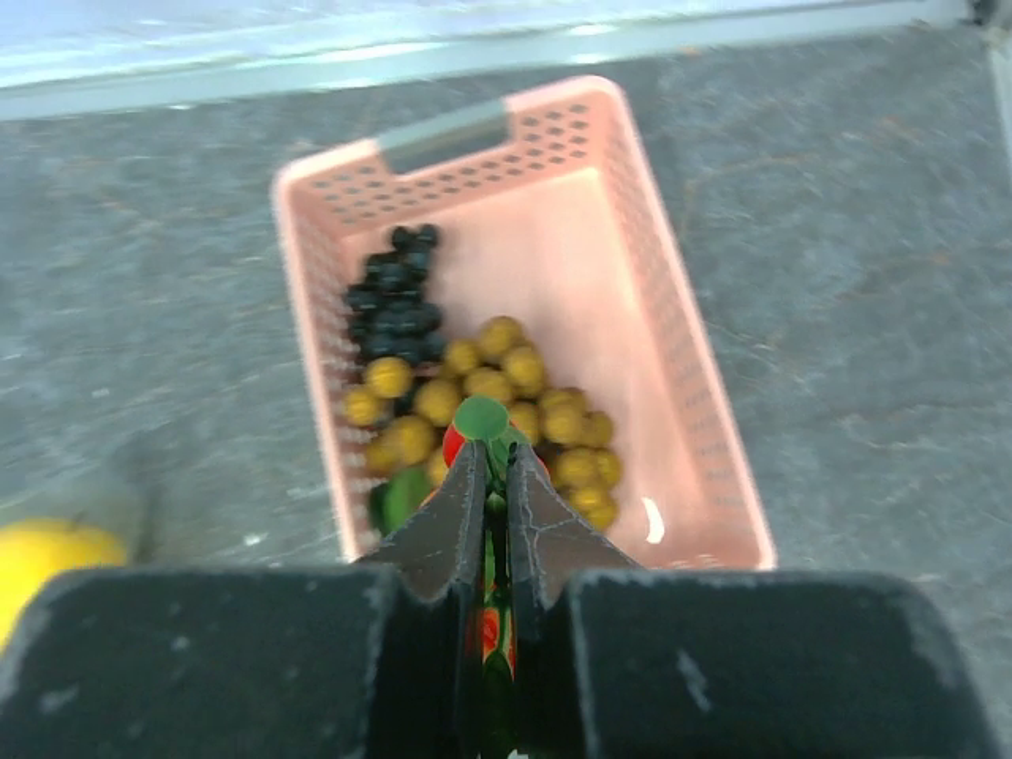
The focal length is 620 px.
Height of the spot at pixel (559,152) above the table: 3 cm
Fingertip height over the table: 26 cm
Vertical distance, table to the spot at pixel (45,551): 8 cm
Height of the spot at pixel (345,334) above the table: 4 cm
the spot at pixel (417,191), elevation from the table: 3 cm
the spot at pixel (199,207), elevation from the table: 0 cm
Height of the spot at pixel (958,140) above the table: 0 cm
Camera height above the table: 40 cm
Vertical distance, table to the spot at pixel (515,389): 8 cm
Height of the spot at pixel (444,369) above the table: 6 cm
